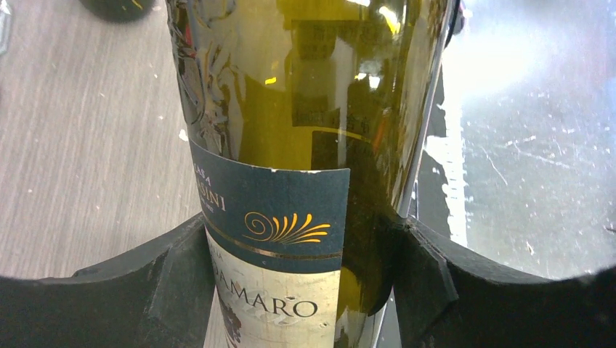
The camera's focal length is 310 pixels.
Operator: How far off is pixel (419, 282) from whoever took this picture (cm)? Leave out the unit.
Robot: 9.8
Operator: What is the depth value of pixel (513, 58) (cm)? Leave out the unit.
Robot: 45.6
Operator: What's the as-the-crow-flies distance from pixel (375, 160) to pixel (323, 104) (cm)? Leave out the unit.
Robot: 2.1
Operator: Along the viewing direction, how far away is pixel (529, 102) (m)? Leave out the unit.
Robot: 0.445
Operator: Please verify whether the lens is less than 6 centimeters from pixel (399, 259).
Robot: no
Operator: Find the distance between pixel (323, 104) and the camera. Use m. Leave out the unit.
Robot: 0.067
